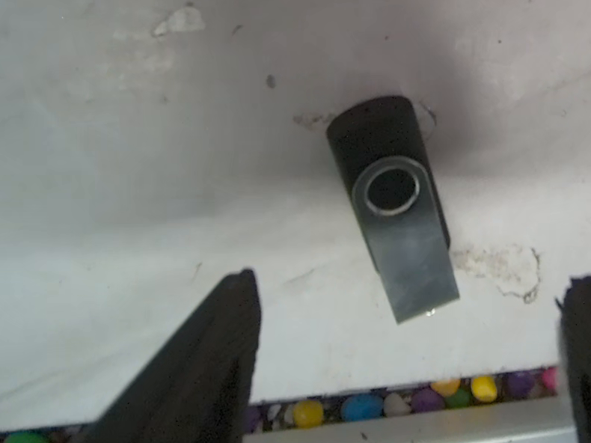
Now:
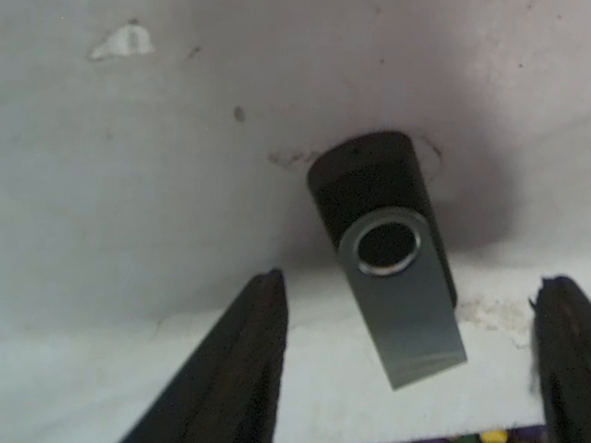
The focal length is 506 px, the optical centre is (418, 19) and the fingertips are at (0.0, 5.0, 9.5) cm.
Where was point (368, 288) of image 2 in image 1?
[376, 228]
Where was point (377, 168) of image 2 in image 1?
[383, 124]
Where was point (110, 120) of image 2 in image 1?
[166, 86]
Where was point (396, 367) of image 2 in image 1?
[400, 301]
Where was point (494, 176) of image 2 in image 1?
[480, 136]
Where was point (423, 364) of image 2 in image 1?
[423, 300]
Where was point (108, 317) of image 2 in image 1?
[155, 256]
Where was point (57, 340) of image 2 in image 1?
[112, 278]
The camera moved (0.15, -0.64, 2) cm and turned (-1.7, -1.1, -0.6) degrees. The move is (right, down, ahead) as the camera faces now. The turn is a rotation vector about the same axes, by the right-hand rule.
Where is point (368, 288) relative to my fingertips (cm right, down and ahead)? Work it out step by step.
Match in image 1: (376, 228)
Lens distortion: small
Without the rotation = (376, 228) rotated by (1.7, 1.1, 0.6) degrees = (384, 210)
Parallax in y = 210 - 288 = -78 px
Pixels from centre = 210 - 19 = 191 px
Depth = (focal length * move down - pixels from centre * move ahead) / parallax = (506 * (-0.64) - 191 * 2) / (-78) = (-323.84 - 382) / (-78) = -705.84 / (-78) = 9.0 cm
Right of the camera ≈ -0.9 cm
Down from the camera ≈ 4.5 cm
Offset = (right, down, depth) - fingertips = (-0.9, 4.5, 9.0) - (0.0, 5.0, 9.5) = (-0.9, -0.5, -0.5) cm
Between the fingers? yes
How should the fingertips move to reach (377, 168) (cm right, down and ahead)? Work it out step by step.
Match in image 1: (383, 124)
Lens distortion: small
Without the rotation = (383, 124) rotated by (1.7, 1.1, 0.6) degrees = (392, 108)
Parallax in y = 108 - 168 = -60 px
Pixels from centre = 108 - 19 = 89 px
Depth = (focal length * move down - pixels from centre * move ahead) / parallax = (506 * (-0.64) - 89 * 2) / (-60) = (-323.84 - 178) / (-60) = -501.84 / (-60) = 8.4 cm
Right of the camera ≈ -0.7 cm
Down from the camera ≈ 2.3 cm
Offset = (right, down, depth) - fingertips = (-0.7, 2.3, 8.4) - (0.0, 5.0, 9.5) = (-0.7, -2.7, -1.1) cm
Between the fingers? no
